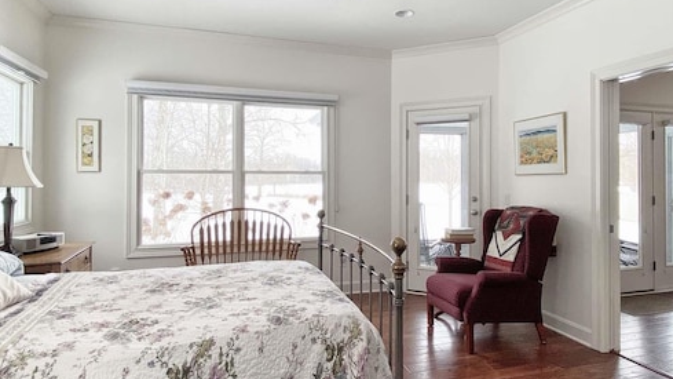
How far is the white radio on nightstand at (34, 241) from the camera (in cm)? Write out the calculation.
Edges: (11, 246), (63, 238)
Physical size ≈ 37.4 cm
Apparent size = √((63 - 11)² + (246 - 238)²) = 53 px
Focal length ≈ 420 px
Distance = focal length × physical size / apparent size = 420 × 37.4 / 53 = 296.4 cm
